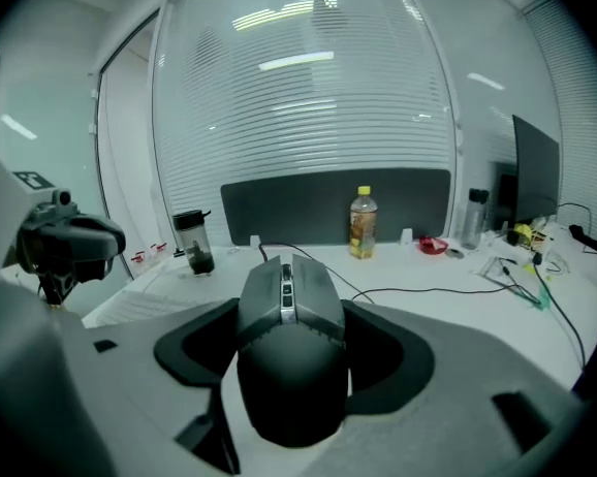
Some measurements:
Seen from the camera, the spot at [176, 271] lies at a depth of 45.6 centimetres.
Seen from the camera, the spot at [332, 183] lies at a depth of 45.5 centimetres.
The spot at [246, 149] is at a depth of 47.7 centimetres.
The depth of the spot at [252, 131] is 45.2 centimetres.
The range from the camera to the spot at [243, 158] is 49.1 centimetres.
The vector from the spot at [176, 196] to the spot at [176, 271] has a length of 35.8 centimetres.
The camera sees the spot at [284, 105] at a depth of 40.9 centimetres.
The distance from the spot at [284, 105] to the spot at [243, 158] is 23.2 centimetres.
